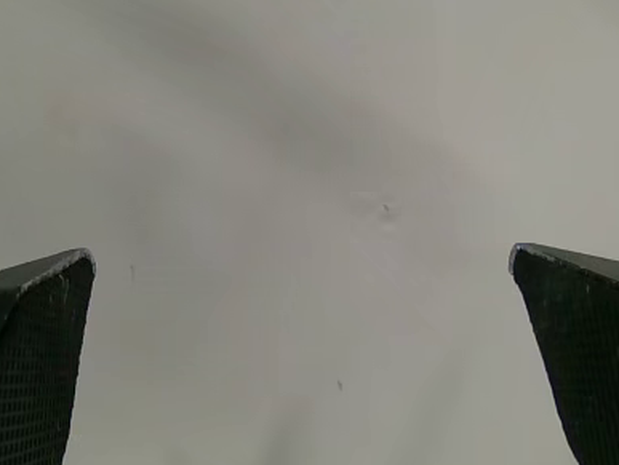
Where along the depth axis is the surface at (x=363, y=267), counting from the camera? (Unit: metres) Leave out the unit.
0.17
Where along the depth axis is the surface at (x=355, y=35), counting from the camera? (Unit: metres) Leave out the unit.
0.20
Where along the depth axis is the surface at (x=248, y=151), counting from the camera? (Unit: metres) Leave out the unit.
0.18
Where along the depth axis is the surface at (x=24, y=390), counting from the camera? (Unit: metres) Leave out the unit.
0.07
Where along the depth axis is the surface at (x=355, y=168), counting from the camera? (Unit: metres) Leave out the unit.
0.18
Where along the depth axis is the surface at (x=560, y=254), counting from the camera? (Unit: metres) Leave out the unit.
0.10
